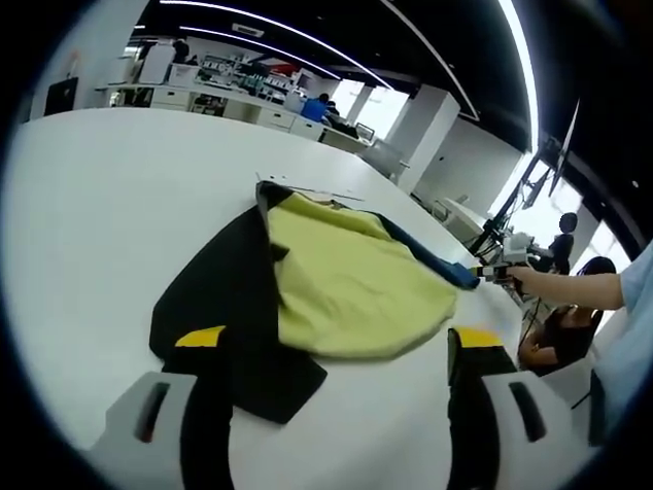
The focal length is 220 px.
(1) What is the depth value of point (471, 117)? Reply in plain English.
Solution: The camera is separated from point (471, 117) by 367.7 cm.
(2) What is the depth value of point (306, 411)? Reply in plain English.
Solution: The camera is separated from point (306, 411) by 13.4 cm.
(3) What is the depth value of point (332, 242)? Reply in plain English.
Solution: The camera is separated from point (332, 242) by 33.9 cm.
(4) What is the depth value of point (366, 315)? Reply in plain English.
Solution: The camera is separated from point (366, 315) by 23.8 cm.
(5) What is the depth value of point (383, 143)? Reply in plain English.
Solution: The camera is separated from point (383, 143) by 278.1 cm.
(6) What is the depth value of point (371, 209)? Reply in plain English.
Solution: The camera is separated from point (371, 209) by 55.0 cm.
